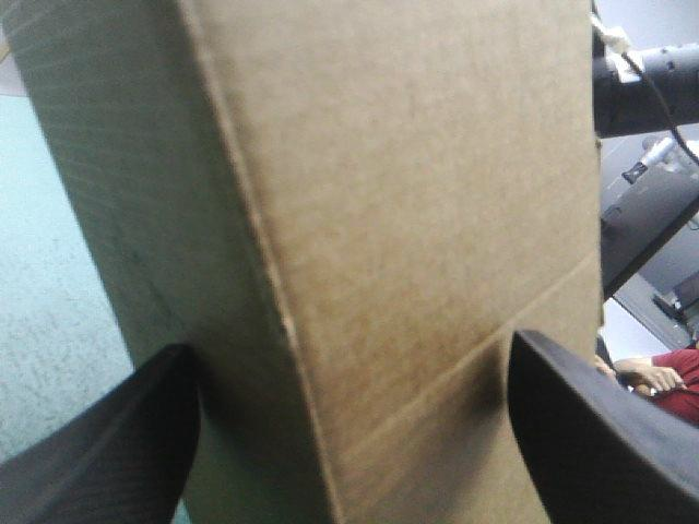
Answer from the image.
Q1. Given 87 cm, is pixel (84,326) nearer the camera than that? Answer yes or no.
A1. Yes

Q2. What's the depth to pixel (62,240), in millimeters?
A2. 496 mm

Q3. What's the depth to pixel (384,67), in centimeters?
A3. 9.0 cm

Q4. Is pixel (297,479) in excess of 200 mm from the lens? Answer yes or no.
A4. No

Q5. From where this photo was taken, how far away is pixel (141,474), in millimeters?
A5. 91 mm

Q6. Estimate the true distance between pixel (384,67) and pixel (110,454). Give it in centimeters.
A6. 7.3 cm

